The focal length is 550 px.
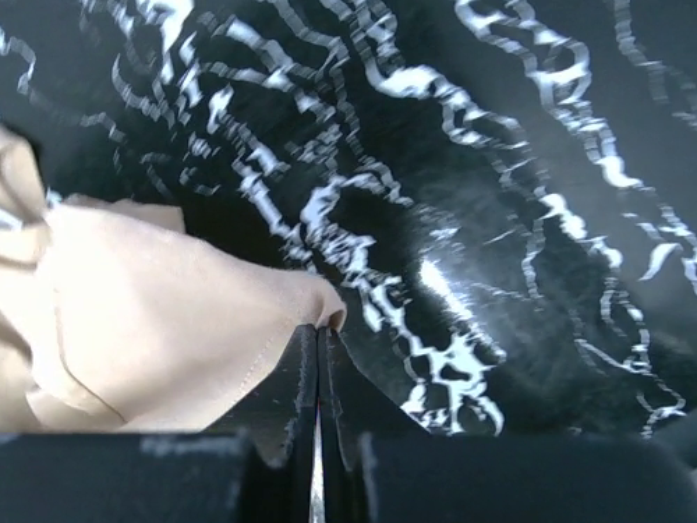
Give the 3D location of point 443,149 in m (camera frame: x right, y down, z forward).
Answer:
(0.050, -0.059, 0.291)

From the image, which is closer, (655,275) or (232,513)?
(232,513)

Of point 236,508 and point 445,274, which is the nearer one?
point 236,508

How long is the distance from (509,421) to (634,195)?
0.450 feet

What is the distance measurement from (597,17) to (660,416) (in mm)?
211

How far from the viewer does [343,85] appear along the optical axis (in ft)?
0.955

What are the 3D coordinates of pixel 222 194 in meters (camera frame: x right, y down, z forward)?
(-0.071, -0.037, 0.303)

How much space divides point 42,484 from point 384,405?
0.067 meters

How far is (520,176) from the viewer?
28.9 centimetres

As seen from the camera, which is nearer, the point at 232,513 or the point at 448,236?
the point at 232,513

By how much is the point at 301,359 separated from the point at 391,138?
0.196 m

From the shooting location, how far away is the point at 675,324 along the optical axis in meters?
0.292

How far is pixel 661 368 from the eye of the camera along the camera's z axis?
0.296 m

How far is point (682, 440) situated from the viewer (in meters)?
0.300

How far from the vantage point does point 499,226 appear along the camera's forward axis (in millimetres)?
293

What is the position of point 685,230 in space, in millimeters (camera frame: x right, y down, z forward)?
(173, -16, 286)

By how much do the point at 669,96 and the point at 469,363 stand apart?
169 millimetres

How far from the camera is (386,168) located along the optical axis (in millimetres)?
294

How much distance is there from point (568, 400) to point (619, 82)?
0.552 ft

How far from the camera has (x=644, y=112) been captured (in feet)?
0.921

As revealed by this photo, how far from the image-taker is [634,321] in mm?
294
